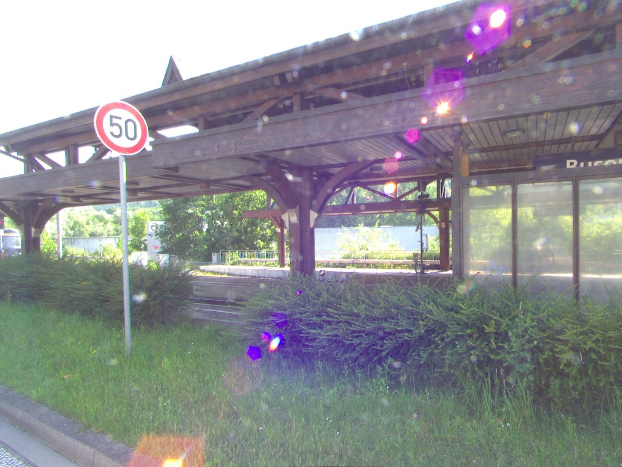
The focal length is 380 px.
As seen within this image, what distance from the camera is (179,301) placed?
20.2 ft

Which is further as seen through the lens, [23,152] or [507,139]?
[23,152]

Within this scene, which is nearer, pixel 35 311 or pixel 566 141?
pixel 566 141

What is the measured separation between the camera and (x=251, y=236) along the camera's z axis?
29.8 metres

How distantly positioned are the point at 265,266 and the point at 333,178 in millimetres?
19191

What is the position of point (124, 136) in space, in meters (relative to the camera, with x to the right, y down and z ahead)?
(-2.16, -1.08, 4.58)

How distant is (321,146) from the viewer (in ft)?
16.2

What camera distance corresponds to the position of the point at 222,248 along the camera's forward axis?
3366cm

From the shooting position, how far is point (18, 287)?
27.9 feet

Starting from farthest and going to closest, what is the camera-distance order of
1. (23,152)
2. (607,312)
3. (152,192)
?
(23,152) → (152,192) → (607,312)

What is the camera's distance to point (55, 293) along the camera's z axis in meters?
7.20

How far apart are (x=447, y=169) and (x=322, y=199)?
2479 millimetres

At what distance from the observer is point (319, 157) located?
239 inches

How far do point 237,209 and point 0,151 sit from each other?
21.6m

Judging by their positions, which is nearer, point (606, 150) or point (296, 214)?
point (606, 150)

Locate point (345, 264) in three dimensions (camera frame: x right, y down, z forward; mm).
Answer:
(2115, 1830, 23222)

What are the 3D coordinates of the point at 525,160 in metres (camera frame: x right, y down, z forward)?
(3.76, -1.22, 6.50)

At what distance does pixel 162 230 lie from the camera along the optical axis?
40000 mm

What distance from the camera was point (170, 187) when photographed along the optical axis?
9.54 metres

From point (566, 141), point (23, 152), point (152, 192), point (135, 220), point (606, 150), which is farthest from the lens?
point (135, 220)

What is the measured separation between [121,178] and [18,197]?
6.30 m

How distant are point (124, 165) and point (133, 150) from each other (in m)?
3.15

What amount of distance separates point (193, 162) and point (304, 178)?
6.88 ft
